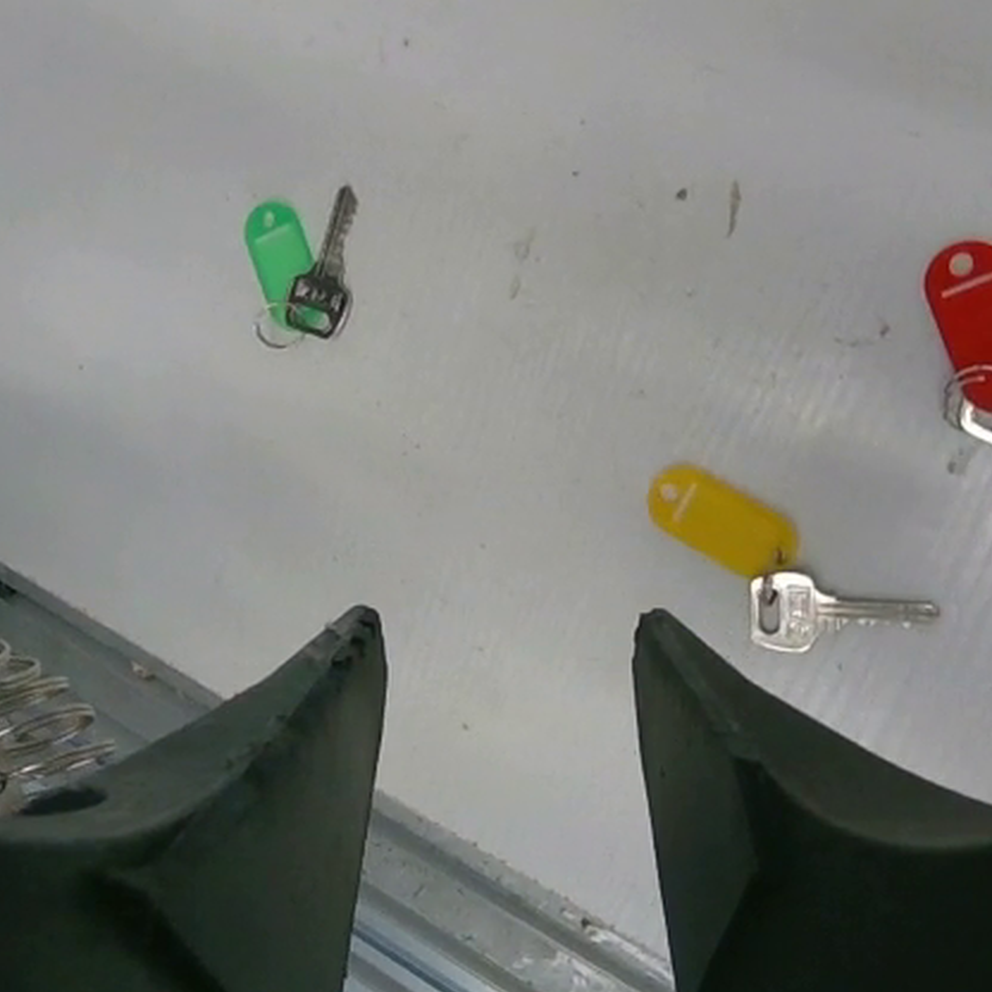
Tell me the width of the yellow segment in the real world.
Approx. 2.2 cm.

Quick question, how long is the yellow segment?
Approx. 4.9 cm.

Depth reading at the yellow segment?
Approx. 28.8 cm.

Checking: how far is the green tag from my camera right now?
Approx. 33.6 cm.

